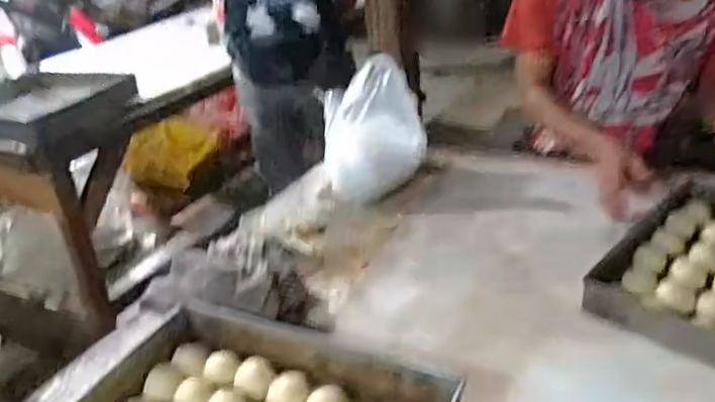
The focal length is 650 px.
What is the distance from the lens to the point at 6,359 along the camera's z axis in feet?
8.122

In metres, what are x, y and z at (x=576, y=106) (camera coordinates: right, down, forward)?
(0.457, -0.197, 1.362)

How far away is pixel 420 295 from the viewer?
3.544 ft

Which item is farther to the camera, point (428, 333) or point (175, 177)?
point (175, 177)

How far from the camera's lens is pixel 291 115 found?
2161mm

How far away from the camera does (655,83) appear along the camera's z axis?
1.302m

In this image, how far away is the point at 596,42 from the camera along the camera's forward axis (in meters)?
1.288

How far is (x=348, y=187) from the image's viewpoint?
135.3 centimetres

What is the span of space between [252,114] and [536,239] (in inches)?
47.38

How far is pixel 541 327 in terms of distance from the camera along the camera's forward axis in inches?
39.26

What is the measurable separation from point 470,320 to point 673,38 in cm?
70.1

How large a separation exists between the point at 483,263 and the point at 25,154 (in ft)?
4.046

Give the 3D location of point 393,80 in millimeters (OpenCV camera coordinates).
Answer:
(72, -244, 1316)

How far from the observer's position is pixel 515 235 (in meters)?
1.213

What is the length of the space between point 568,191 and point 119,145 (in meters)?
1.383

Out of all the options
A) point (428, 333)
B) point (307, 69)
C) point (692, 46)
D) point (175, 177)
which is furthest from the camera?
point (175, 177)

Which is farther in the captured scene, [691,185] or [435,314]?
[691,185]

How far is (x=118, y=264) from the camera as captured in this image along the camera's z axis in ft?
7.733

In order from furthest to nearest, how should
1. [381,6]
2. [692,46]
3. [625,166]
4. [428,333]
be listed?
[381,6] → [692,46] → [625,166] → [428,333]

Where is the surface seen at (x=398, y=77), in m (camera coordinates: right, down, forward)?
(0.083, -0.250, 1.317)

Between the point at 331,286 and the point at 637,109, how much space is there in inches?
29.14

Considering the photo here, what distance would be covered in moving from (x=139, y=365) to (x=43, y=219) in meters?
1.459

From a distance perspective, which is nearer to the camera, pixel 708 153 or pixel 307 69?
pixel 708 153
